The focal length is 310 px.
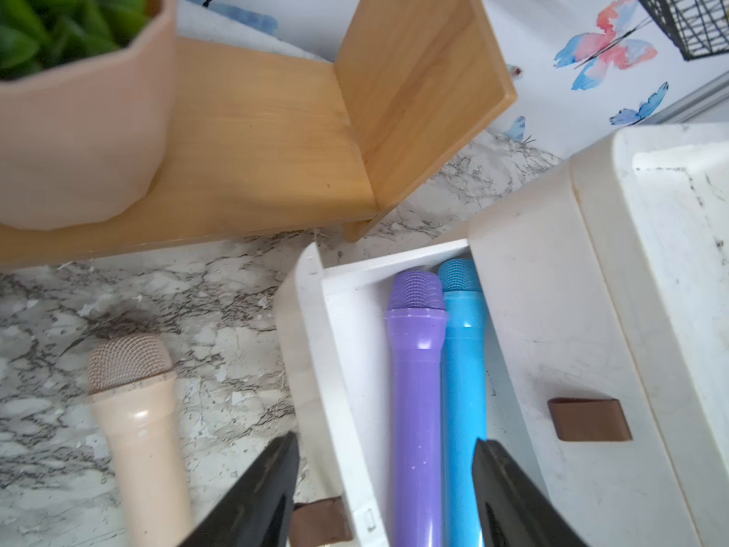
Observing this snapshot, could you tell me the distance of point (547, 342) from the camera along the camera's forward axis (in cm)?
18.7

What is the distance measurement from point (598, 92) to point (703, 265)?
482 mm

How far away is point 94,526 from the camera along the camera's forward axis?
21.1 cm

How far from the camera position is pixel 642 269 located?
0.140m

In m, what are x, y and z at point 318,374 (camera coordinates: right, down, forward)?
(-0.022, 0.048, 0.155)

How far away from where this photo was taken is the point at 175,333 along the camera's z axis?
0.258m

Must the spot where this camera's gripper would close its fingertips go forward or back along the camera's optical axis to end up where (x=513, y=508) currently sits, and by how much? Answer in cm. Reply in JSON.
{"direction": "back", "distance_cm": 3.1}

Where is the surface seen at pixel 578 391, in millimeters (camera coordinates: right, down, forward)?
(130, 67, 175)

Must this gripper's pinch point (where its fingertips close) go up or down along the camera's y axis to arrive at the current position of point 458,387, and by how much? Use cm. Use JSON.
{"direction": "down", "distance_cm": 3.1}

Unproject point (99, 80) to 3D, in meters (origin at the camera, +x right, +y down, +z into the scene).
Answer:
(-0.078, -0.053, 0.097)

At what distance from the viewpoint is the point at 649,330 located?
0.141 metres

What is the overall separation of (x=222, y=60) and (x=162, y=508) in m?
0.302

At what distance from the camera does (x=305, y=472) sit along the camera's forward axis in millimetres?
274

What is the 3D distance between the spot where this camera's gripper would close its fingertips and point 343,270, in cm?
10.0

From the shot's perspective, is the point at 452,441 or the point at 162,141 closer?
the point at 162,141

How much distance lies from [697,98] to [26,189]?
2.716 feet

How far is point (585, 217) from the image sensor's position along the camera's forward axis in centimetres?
15.3

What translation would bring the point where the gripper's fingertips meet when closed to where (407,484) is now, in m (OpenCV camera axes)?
(0.023, 0.083, 0.111)

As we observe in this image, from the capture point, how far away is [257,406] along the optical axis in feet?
0.888

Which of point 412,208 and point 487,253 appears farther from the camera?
point 412,208

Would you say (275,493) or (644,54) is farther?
(644,54)

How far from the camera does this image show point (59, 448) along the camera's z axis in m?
0.214

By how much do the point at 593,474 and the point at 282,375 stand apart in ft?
0.798

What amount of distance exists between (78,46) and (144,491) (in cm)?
22.3

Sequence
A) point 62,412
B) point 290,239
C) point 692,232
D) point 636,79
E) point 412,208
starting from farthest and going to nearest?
1. point 636,79
2. point 412,208
3. point 290,239
4. point 62,412
5. point 692,232

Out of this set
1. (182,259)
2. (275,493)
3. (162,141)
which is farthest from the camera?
(182,259)

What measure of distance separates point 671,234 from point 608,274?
64mm
